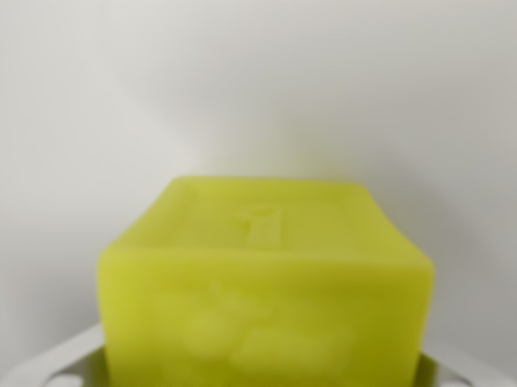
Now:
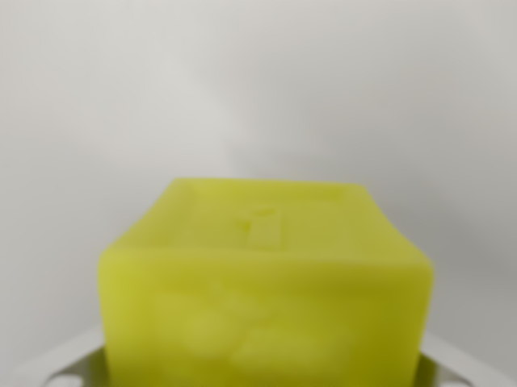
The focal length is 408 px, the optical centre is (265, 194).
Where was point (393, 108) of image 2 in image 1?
[468, 124]
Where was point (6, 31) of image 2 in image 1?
out of view
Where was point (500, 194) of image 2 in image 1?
out of view
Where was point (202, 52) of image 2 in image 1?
[167, 36]
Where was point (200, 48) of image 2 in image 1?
[164, 30]
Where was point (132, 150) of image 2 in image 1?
[62, 189]
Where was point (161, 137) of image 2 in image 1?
[106, 170]
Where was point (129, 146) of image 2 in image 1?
[58, 183]
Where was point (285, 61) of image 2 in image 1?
[300, 51]
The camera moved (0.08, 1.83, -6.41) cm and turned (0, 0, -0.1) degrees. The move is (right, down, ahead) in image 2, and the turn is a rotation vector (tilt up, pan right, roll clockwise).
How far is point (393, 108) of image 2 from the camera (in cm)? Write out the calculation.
Match in image 1: (468, 124)
Lens distortion: small
Without the rotation = (468, 124) rotated by (0, 0, 0.1) degrees = (468, 124)
Parallax in x = 468 - 393 = 75 px
Pixels from centre = 468 - 265 = 203 px
Depth = (focal length × move right - pixels from centre × move ahead) / parallax = (408 × 0.08 - 203 × (-6.41)) / 75 = (32.64 - (-1301.23)) / 75 = 1333.87 / 75 = 17.8 cm
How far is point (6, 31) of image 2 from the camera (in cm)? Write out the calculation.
Match in image 1: out of view, so can't triangulate
Depth by eye ≈ 16.8 cm
